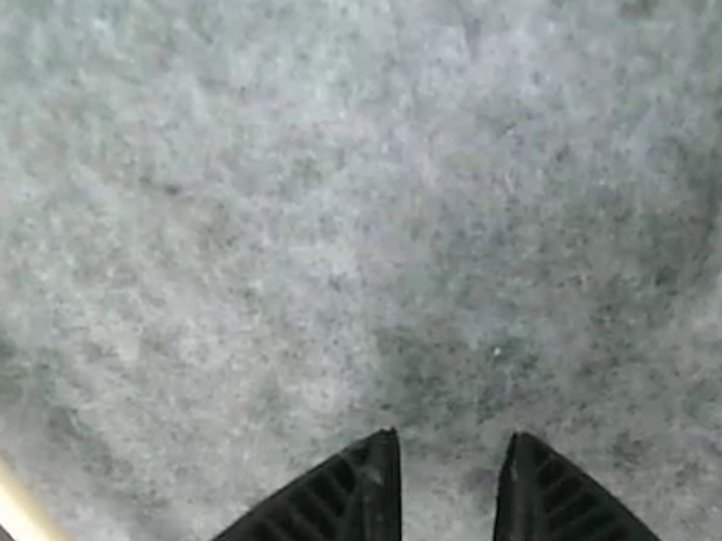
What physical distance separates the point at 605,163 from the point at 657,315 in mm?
24

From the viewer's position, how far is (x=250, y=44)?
121 millimetres

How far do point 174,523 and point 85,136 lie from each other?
2.41 inches

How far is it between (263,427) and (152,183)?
0.132 feet

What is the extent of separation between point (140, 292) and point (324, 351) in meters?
0.03

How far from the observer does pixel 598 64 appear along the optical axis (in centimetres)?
11.4

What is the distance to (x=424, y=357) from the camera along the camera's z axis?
12.4 centimetres

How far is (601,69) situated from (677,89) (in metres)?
0.01

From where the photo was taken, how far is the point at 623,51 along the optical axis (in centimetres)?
11.4

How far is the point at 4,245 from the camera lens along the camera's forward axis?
0.429ft

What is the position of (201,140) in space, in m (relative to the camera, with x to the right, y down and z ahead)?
(-0.023, -0.019, 0.124)

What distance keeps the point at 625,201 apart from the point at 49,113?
0.08m

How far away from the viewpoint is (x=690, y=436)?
0.12 meters

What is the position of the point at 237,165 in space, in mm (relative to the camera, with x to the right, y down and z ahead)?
(-18, -15, 124)

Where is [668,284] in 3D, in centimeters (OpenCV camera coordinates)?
(4.5, 0.2, 11.6)

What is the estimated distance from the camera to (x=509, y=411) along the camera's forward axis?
4.84 inches

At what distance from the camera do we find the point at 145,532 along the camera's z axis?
0.14 meters

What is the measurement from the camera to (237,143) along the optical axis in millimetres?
123
